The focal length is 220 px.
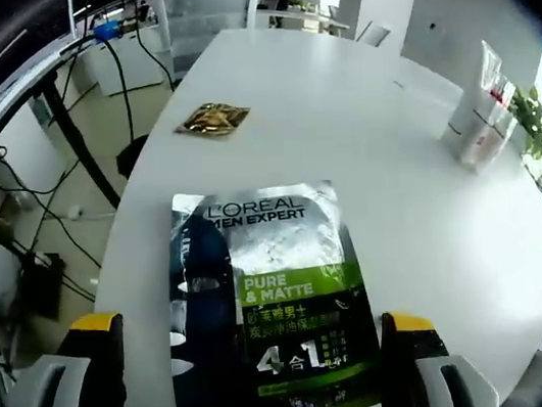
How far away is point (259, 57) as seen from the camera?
1.187 feet

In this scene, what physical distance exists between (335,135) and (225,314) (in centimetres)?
19.0

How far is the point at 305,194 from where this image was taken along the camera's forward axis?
15.7 centimetres

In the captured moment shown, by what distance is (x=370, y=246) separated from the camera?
0.451 feet

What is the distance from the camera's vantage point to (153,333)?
3.71 inches

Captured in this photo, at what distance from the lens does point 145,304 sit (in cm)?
10.4

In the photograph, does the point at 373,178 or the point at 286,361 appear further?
the point at 373,178

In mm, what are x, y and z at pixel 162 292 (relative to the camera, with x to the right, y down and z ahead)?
(-64, 53, 110)

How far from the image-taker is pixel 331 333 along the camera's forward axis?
100mm

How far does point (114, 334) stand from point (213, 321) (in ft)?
0.177

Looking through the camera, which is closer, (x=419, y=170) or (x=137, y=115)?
(x=419, y=170)

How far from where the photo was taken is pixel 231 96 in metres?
0.246

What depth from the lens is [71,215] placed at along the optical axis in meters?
0.941

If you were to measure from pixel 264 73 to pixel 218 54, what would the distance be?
169 millimetres

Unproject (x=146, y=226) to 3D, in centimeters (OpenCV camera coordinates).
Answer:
(-8.8, 1.5, 13.5)

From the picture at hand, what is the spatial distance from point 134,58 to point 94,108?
0.787 m

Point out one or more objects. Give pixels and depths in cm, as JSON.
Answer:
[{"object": "small gold packet", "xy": [213, 119], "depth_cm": 21.2}]

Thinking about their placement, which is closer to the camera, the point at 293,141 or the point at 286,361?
the point at 286,361
